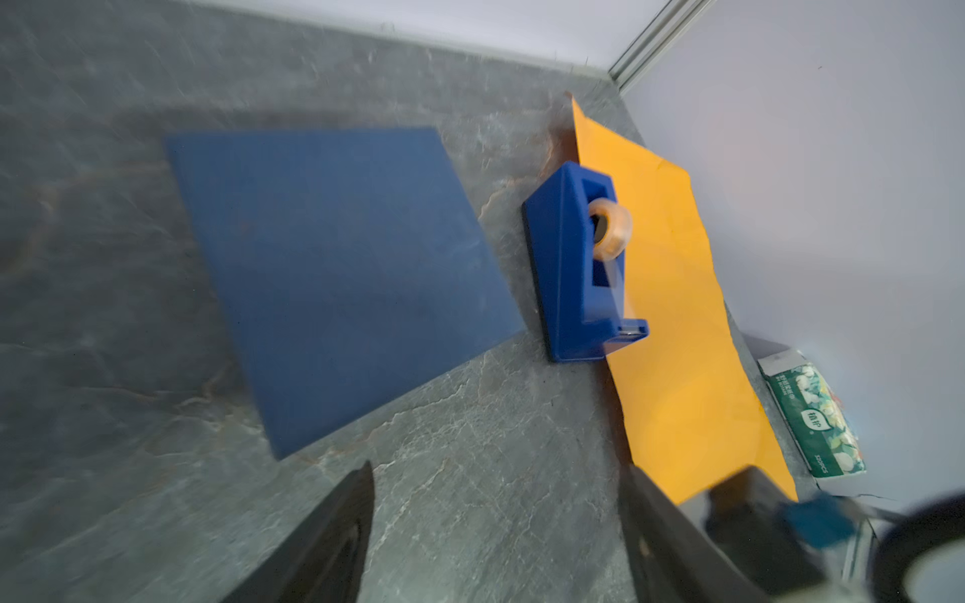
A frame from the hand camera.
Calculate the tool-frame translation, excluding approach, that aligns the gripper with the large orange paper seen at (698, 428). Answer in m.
It's 0.232 m to the right and 0.198 m down in the gripper's frame.
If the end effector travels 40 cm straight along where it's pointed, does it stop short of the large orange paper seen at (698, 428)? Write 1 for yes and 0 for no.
0
